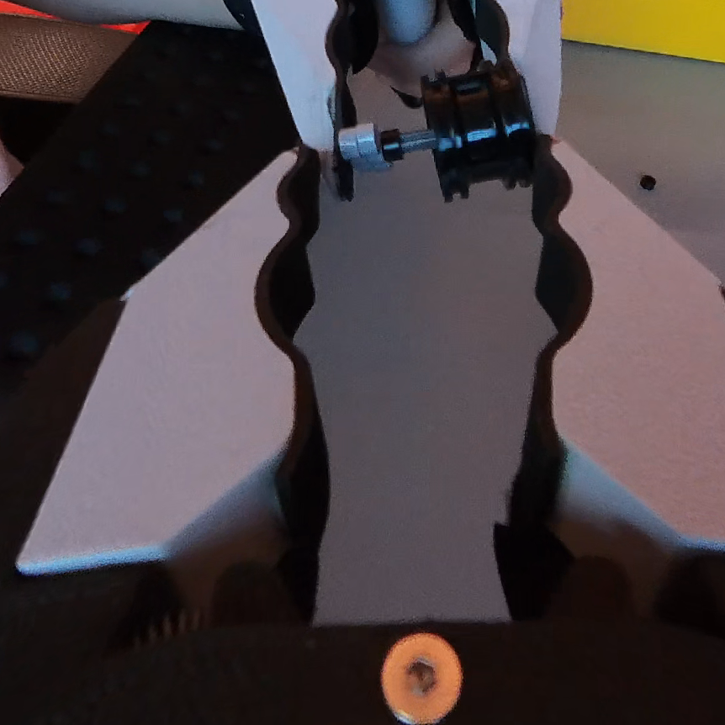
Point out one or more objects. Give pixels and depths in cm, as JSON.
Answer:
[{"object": "small black peg", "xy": [646, 181], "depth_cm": 33.0}]

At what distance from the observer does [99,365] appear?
88 mm

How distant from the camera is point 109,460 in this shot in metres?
0.078

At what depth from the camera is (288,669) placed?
58mm

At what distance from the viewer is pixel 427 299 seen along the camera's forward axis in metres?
0.287

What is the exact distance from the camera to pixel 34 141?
0.495 metres

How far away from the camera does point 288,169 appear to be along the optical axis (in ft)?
0.387

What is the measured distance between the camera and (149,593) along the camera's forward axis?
0.070 meters

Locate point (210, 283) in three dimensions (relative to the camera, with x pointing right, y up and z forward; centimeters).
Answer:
(-2.1, 1.2, 9.8)

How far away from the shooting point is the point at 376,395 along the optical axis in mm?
263

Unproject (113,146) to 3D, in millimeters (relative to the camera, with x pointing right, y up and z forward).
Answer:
(-106, 96, 289)
